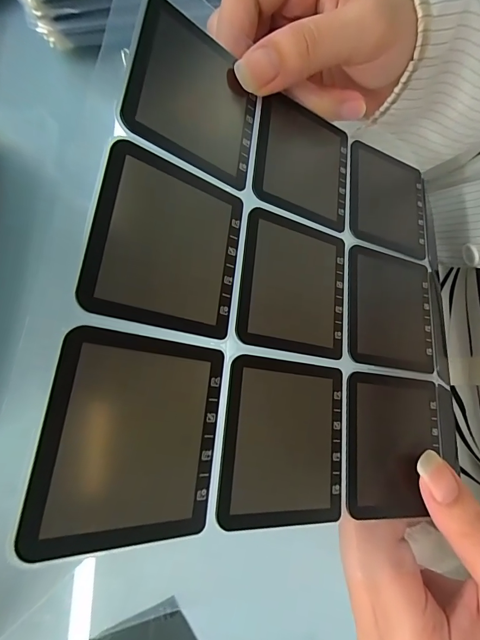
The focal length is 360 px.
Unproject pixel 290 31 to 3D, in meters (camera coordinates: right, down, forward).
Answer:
(0.021, -0.117, 0.139)

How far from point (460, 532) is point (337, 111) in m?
0.188

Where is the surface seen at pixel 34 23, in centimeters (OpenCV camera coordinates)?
(-18.2, -26.8, 33.4)

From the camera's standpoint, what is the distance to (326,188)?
16.6cm

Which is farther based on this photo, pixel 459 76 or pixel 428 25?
pixel 459 76

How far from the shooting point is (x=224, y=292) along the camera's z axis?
13.3 centimetres

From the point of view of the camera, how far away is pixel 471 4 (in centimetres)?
15.6

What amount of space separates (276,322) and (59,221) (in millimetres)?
384

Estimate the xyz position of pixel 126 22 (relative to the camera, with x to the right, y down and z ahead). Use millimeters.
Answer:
(-101, -272, 329)

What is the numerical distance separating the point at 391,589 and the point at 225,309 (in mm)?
120

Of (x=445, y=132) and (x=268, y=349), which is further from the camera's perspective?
(x=445, y=132)

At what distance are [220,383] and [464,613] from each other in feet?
0.426

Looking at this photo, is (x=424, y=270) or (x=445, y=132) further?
(x=445, y=132)

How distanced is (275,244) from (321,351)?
48 millimetres

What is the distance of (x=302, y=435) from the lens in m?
0.139

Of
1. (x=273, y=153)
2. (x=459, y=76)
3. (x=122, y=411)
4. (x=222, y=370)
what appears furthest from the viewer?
(x=122, y=411)

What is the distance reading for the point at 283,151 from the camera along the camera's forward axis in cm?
16.3

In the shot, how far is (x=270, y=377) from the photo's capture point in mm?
136

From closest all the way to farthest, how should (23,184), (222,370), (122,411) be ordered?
(222,370) < (23,184) < (122,411)

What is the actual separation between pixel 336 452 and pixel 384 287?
7.8cm

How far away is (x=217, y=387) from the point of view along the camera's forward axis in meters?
0.126

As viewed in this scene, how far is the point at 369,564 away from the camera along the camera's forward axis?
141mm

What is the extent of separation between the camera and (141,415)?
0.642 metres
